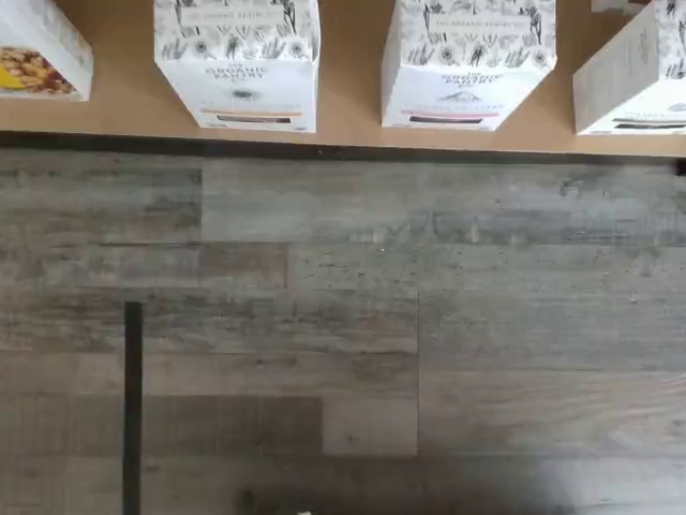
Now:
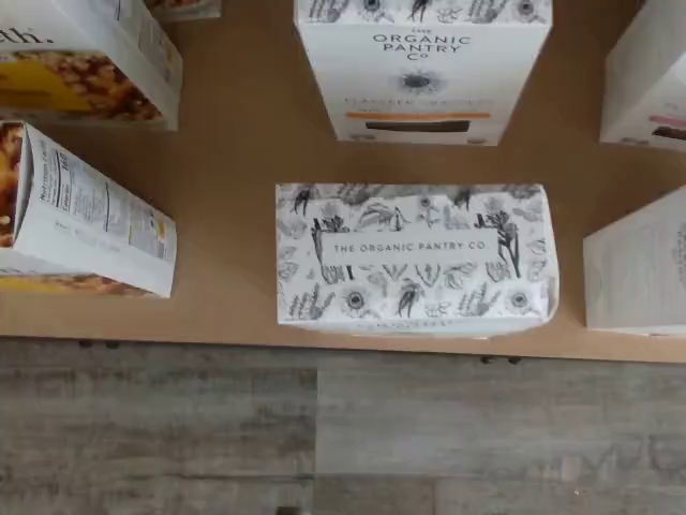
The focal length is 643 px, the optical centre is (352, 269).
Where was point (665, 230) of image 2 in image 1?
[394, 25]
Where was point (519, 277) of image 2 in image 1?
[295, 34]
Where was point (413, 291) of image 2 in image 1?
[235, 42]
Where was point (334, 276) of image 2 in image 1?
[188, 32]
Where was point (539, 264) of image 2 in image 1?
[306, 25]
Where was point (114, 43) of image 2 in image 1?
out of view
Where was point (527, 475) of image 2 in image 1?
[350, 239]
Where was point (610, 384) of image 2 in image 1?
[407, 178]
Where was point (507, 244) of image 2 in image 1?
[288, 14]
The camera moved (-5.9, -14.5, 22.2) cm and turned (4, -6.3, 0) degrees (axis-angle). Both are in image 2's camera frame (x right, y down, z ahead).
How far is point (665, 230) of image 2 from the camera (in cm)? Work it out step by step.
Match in image 1: (394, 25)
Lens distortion: small
Without the rotation = (394, 25) rotated by (-4, 6.3, 0) degrees = (464, 72)
Parallax in x = 464 - 665 = -201 px
Pixels from centre = 464 - 352 = 112 px
Depth = (focal length * move right - pixels from centre * move ahead) / parallax = (643 * (-5.9) - 112 * 22.2) / (-201) = (-3793.7 - 2486.4) / (-201) = -6280.1 / (-201) = 31.2 cm
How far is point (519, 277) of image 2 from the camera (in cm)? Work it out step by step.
Match in image 1: (295, 34)
Lens distortion: small
Without the rotation = (295, 34) rotated by (-4, 6.3, 0) degrees = (366, 84)
Parallax in y = 84 - 277 = -193 px
Pixels from centre = 84 - 269 = -185 px
Depth = (focal length * move down - pixels from centre * move ahead) / parallax = (643 * (-14.5) - (-185) * 22.2) / (-193) = (-9323.5 - (-4107)) / (-193) = -5216.5 / (-193) = 27.0 cm
